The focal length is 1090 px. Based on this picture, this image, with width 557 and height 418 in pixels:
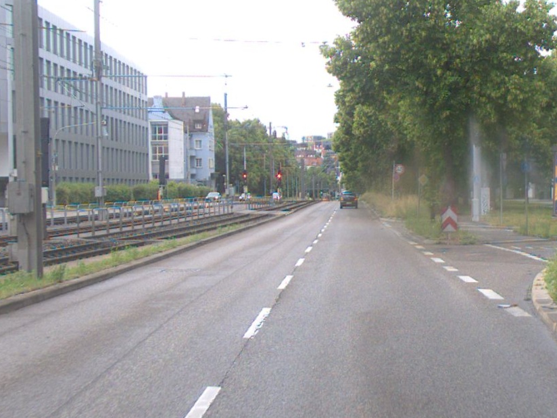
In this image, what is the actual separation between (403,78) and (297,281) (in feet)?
69.8

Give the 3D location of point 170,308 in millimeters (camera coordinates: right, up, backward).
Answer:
(-1450, -1286, -14987)

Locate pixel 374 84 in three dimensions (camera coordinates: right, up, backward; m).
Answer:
(3.43, 4.22, -38.78)

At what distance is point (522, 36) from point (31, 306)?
25156mm

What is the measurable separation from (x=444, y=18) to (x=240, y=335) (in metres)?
26.0

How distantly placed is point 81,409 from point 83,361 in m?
2.30

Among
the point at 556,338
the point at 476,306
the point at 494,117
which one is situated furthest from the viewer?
the point at 494,117

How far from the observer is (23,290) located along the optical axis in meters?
16.3

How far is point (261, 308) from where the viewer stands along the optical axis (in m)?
14.8

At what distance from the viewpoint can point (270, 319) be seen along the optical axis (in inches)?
532

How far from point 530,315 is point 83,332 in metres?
5.74

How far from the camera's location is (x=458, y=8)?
37.2 m

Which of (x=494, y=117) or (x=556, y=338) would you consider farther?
(x=494, y=117)

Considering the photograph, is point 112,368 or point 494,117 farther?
point 494,117

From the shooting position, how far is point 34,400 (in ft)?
28.2

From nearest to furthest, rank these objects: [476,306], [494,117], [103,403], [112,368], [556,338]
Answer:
1. [103,403]
2. [112,368]
3. [556,338]
4. [476,306]
5. [494,117]

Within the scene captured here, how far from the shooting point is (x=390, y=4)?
3648 cm

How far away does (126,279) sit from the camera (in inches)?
799

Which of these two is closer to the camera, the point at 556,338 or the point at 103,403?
the point at 103,403

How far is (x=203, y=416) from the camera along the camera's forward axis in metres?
7.84

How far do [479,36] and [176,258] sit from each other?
49.0 feet

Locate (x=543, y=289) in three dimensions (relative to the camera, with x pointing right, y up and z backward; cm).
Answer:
(419, -122, -1699)

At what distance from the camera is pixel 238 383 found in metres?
9.16
